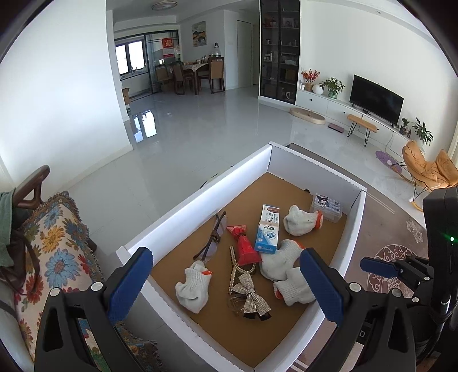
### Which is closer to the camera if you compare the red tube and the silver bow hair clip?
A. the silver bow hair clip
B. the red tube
A. the silver bow hair clip

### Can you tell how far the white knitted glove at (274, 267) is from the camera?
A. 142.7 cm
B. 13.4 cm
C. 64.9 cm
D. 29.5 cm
D. 29.5 cm

